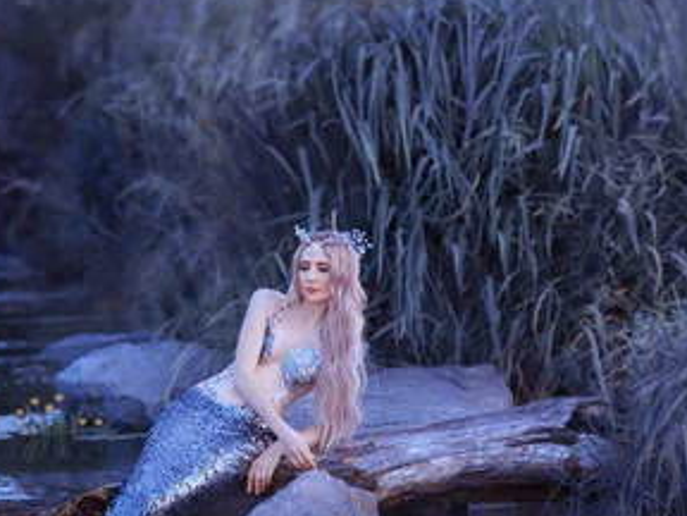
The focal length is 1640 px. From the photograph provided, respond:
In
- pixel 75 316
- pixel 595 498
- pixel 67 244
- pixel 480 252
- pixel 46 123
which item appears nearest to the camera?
pixel 595 498

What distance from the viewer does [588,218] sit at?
27.0 ft

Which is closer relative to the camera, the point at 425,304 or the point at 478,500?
the point at 478,500

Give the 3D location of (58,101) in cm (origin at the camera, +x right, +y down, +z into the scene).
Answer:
(-450, -246, 2588)

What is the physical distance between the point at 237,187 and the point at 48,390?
2886mm

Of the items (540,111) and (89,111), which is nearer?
(540,111)

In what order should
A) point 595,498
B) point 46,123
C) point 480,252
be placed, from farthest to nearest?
point 46,123 → point 480,252 → point 595,498

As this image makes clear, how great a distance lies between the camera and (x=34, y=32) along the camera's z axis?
88.1 feet

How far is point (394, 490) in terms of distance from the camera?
6442 mm

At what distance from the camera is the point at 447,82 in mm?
8392

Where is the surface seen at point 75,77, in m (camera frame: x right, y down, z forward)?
(-4.29, -2.87, 26.25)

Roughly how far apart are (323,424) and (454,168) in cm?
221

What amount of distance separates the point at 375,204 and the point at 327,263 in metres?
2.02

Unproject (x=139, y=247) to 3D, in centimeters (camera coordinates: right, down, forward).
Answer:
(-167, -9, 1336)

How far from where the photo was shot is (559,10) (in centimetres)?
897

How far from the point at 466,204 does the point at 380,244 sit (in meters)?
0.47

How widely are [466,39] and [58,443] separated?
3.04 meters

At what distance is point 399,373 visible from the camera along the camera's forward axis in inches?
303

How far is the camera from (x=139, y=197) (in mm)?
15202

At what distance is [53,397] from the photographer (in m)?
11.0

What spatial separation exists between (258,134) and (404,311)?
1636 mm

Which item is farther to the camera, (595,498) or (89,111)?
(89,111)

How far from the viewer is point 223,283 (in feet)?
30.3
